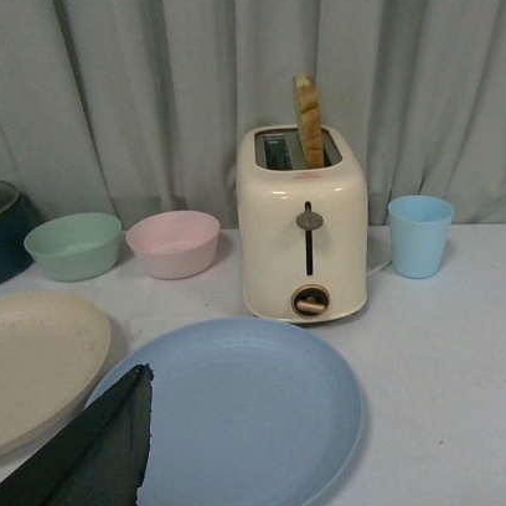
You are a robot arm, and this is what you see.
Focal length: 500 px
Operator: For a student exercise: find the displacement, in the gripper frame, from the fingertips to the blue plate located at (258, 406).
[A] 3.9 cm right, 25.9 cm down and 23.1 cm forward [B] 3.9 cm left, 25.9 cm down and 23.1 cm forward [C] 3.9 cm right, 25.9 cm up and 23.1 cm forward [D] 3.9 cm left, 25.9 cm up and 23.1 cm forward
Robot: [B]
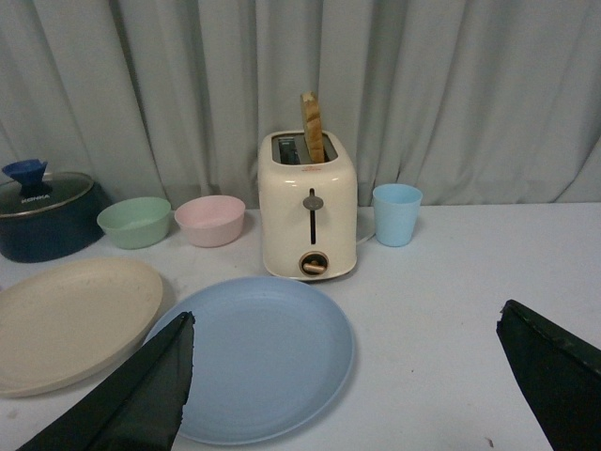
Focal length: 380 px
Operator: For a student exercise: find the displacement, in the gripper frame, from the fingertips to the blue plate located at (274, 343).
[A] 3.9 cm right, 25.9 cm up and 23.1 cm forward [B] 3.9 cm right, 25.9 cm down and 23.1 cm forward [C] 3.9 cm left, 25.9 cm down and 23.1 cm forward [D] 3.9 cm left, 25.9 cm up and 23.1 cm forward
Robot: [C]
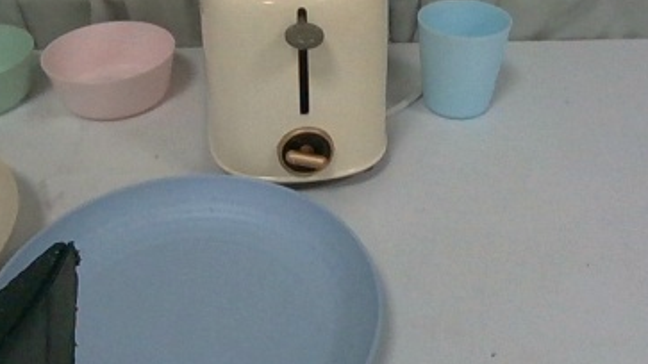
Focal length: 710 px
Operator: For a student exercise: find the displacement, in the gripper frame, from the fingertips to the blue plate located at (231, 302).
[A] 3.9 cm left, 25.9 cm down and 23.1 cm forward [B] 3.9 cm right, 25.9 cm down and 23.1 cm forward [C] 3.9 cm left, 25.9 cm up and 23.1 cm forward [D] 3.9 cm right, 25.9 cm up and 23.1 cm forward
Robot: [A]
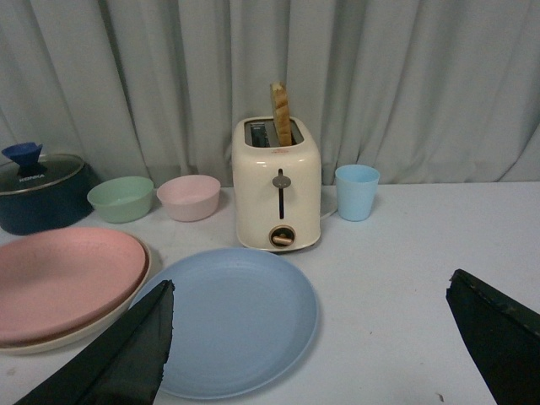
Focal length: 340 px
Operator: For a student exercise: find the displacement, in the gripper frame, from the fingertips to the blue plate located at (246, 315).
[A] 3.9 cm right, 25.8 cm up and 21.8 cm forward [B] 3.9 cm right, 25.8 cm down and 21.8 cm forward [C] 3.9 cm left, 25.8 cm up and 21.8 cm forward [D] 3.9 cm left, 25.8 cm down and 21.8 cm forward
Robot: [D]
